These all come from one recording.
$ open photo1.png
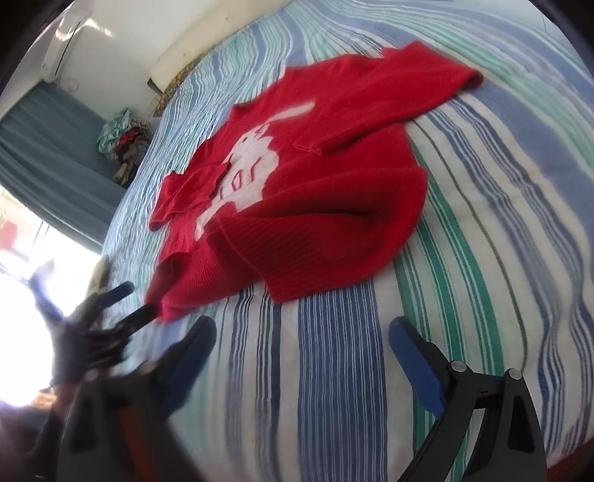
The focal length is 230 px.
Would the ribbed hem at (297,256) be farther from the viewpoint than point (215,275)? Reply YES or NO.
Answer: NO.
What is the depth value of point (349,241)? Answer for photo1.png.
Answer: 13.3 cm.
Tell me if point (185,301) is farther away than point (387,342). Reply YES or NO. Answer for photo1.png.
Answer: YES.
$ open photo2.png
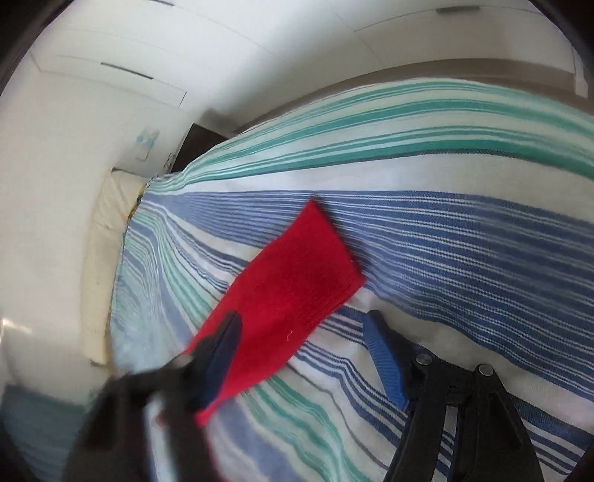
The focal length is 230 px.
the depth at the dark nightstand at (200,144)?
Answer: 134.7 cm.
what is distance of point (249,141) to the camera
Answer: 22.1 cm.
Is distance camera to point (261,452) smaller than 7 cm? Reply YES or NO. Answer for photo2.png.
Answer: NO.
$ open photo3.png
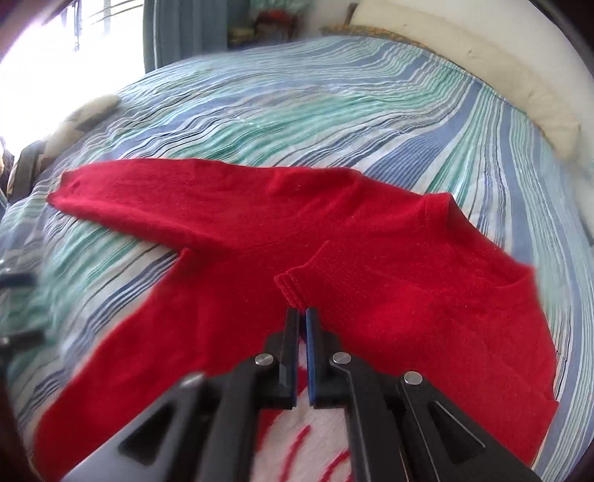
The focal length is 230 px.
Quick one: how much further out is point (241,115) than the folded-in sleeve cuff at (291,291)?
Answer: 14.8 cm.
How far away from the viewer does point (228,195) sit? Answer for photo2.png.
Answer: 24.4 cm.
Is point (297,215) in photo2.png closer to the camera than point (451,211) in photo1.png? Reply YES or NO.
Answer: NO.
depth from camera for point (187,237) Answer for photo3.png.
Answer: 13.8 cm.
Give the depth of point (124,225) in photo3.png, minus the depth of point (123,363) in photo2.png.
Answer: -102.3 cm.
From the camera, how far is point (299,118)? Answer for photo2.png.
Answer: 17.2 cm.
